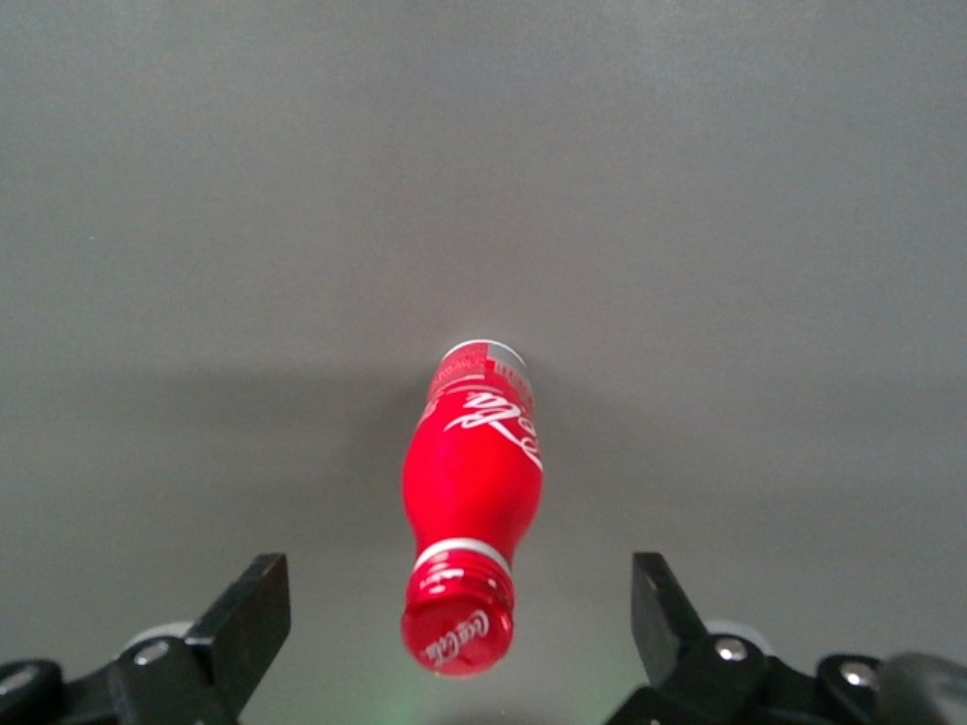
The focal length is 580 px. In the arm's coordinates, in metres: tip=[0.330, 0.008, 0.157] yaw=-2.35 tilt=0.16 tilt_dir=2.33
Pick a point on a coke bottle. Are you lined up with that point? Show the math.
Coke bottle: at (472, 468)
Going straight down, the gripper lands at: (453, 563)
Gap right in the image ≈ 0.004 m
Gap up in the image ≈ 0.012 m
Image right, in the arm's axes = (cos(yaw), sin(yaw)) = (cos(-2.35), sin(-2.35)) = (-0.703, -0.711)
Image up, in the arm's axes = (-sin(yaw), cos(yaw)) = (0.711, -0.703)
Move = gap right × image right + gap up × image up = 0.004 × (-0.703, -0.711) + 0.012 × (0.711, -0.703) = (0.006, -0.011) m
New position = tip + move = (0.330, 0.008) + (0.006, -0.011) = (0.336, -0.003) m
Length of the move = √(0.006² + (-0.011)²) = 0.013 m
Lined up (within 0.02 m)? 0.013 < 0.02, so yes
